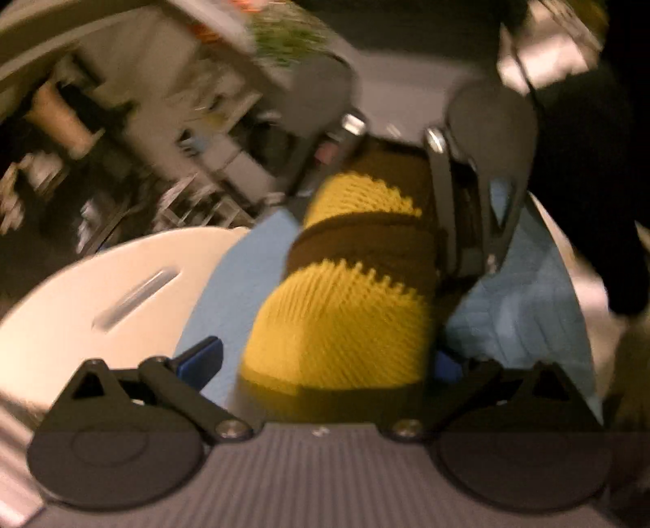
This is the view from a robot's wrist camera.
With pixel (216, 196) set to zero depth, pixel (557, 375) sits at -329.3 cm.
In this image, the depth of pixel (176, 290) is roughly 108.5 cm.
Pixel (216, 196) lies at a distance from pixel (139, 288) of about 263.3 cm.
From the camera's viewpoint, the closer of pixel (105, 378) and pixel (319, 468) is pixel (319, 468).
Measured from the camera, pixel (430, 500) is 4.0 cm away.
